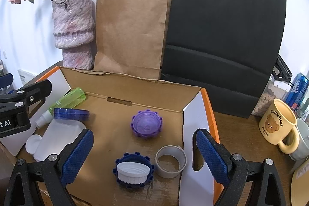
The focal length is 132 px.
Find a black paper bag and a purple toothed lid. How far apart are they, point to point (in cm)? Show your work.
Black paper bag: pixel (224, 36), depth ≈ 19.7 cm
Purple toothed lid: pixel (146, 123), depth ≈ 21.4 cm
Offset across the image ≈ 21.2 cm
Depth offset = 21.4 − 19.7 = 1.7 cm
Total distance = √(offset across the image² + depth offset²) = √(21.2² + 1.7²) = 21.3 cm
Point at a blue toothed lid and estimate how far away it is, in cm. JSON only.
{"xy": [135, 158], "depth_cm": 16.0}
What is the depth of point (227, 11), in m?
0.170
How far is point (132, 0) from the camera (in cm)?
25.1
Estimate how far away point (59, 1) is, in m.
0.217
